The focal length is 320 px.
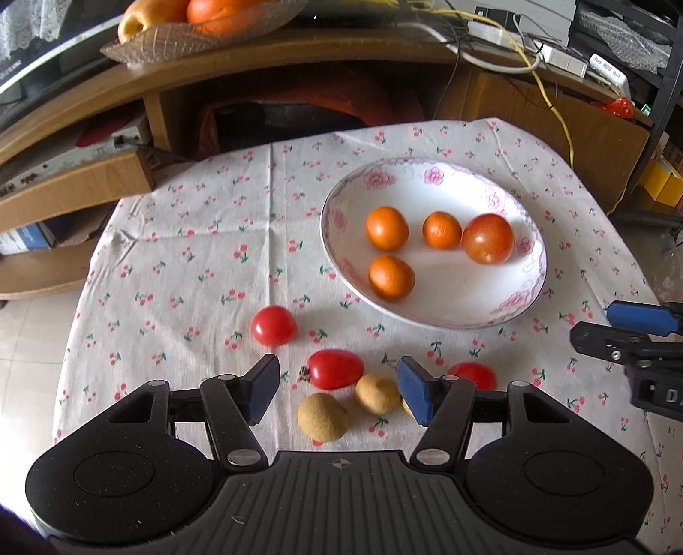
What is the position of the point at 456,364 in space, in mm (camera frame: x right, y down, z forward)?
(79, 59, 204)

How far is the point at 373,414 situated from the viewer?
0.602 feet

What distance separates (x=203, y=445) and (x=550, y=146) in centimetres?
56.8

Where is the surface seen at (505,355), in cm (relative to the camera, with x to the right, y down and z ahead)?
(11.9, 5.6, 20.5)

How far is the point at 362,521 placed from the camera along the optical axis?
0.042m

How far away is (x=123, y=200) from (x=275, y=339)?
0.919ft

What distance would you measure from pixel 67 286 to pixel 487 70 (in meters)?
0.726

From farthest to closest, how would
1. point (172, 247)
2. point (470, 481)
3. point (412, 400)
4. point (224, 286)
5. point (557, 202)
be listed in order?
point (557, 202), point (172, 247), point (224, 286), point (412, 400), point (470, 481)

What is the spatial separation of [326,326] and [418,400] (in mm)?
122

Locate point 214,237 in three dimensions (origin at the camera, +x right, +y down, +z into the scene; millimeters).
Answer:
(-112, -36, 267)

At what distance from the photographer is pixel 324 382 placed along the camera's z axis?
178mm

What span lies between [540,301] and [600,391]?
0.096 m

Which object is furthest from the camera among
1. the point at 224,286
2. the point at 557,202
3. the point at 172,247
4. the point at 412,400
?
the point at 557,202

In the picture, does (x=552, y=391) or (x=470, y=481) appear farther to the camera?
(x=552, y=391)

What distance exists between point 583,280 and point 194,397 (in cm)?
32.3

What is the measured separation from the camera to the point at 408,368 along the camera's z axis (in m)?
0.123

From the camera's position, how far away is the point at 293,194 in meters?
0.307

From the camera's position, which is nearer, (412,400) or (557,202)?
(412,400)

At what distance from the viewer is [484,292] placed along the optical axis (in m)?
0.231

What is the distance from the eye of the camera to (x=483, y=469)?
52 mm

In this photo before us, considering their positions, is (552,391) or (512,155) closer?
(552,391)

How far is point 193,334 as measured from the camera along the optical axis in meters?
0.212

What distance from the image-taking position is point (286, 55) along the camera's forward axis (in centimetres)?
26.6
